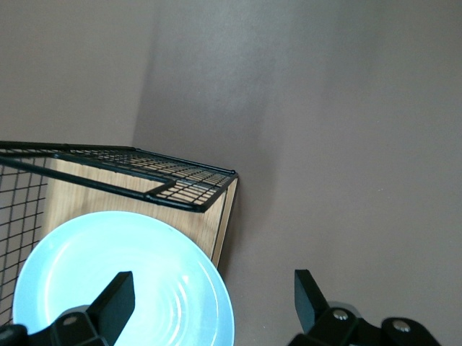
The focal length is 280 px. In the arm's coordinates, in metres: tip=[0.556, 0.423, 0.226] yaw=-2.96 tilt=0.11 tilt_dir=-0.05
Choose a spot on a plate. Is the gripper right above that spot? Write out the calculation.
Plate: at (86, 274)
Where the gripper would land: (241, 202)
Error right in the picture ~ -0.117 m
Error up in the picture ~ -0.028 m
Picture right, in the arm's axes = (cos(yaw), sin(yaw)) = (cos(-2.96), sin(-2.96)) = (-0.984, -0.181)
Picture up, in the arm's axes = (-sin(yaw), cos(yaw)) = (0.181, -0.984)
Move = error right * picture right + error up * picture up = -0.117 * (-0.984, -0.181) + (-0.028) * (0.181, -0.984) = (0.110, 0.049) m
Goal = tip + move = (0.556, 0.423) + (0.110, 0.049) = (0.666, 0.472) m
Distance to move = sqrt(0.110**2 + 0.049**2) = 0.120 m
Lined up (within 0.02 m)? 0.120 >= 0.02, so no
